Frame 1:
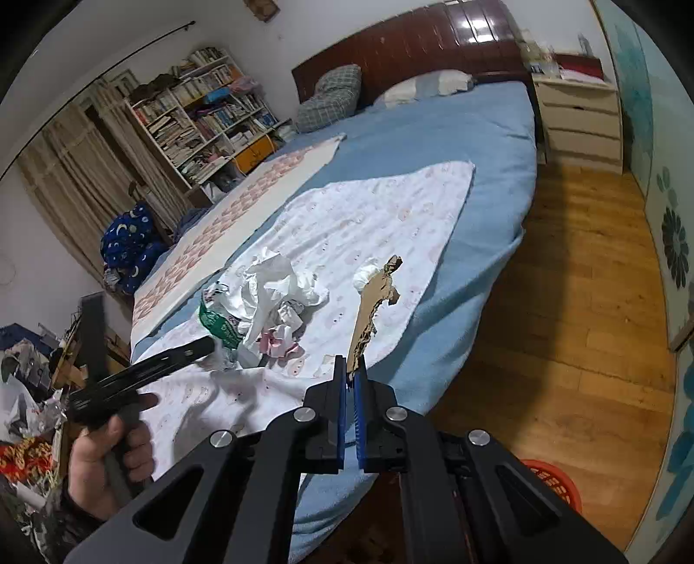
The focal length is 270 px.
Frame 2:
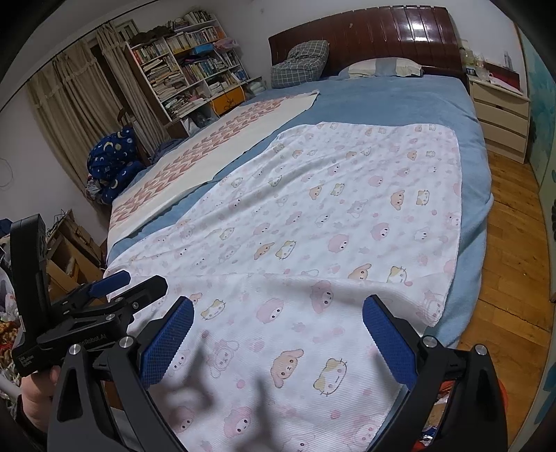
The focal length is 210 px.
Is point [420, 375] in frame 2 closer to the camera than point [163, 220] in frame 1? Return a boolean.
true
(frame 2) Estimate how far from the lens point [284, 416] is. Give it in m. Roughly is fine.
0.14 m
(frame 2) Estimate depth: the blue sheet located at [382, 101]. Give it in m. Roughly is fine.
0.66 m
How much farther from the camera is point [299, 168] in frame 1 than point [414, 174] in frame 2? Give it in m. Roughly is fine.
0.75 m
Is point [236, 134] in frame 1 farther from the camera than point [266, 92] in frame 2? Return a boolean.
true
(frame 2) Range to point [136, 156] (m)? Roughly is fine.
1.60 m
